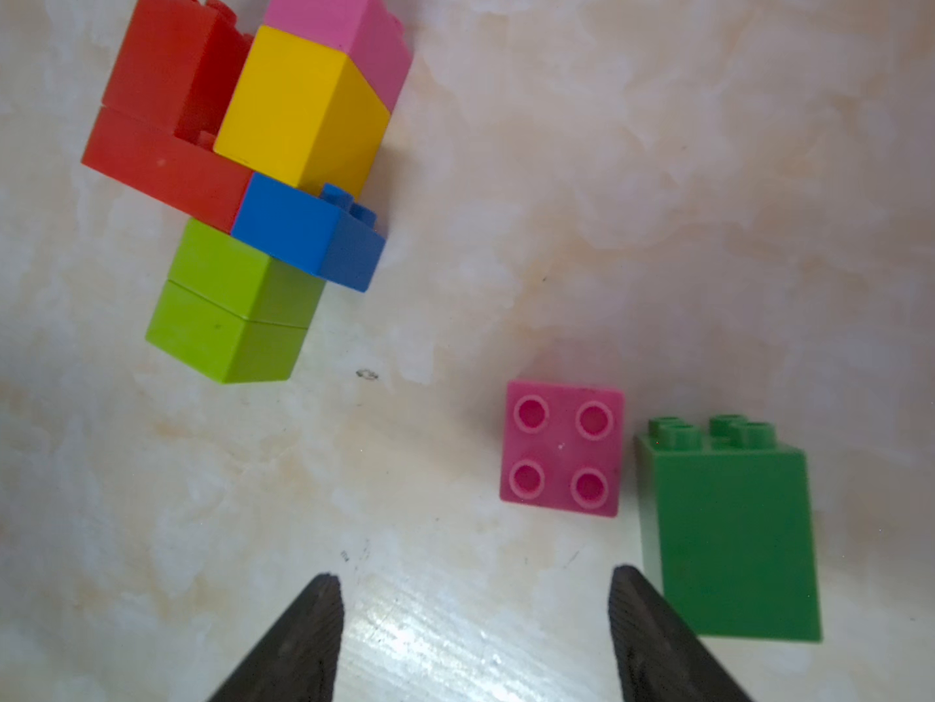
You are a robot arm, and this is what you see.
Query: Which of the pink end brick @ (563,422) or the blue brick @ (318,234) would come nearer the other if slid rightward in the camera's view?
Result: the blue brick
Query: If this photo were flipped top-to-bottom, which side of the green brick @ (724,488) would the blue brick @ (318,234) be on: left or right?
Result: left
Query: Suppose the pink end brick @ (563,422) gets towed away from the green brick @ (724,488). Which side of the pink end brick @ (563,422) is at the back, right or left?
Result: right
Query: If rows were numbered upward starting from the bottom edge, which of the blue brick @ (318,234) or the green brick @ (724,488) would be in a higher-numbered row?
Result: the blue brick
